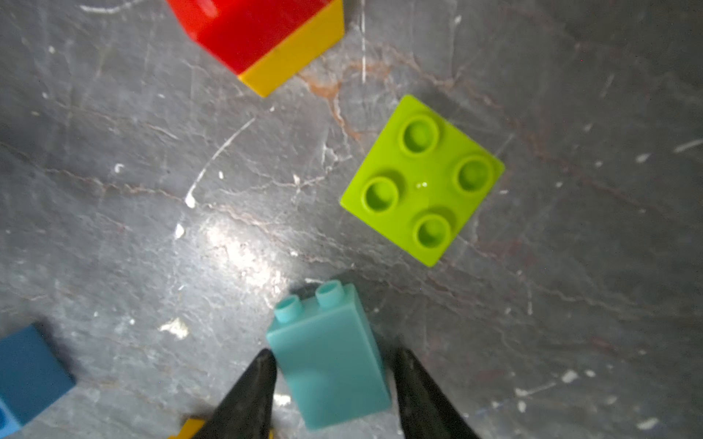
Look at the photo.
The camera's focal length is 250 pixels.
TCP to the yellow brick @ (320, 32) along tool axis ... 1.9 cm
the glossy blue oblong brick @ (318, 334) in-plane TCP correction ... left by 0.7 cm, then up by 2.2 cm
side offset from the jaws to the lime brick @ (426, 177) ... right by 2.2 cm
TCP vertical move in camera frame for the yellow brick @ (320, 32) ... up
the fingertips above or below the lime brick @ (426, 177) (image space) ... below
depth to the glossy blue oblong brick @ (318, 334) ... 7.9 cm
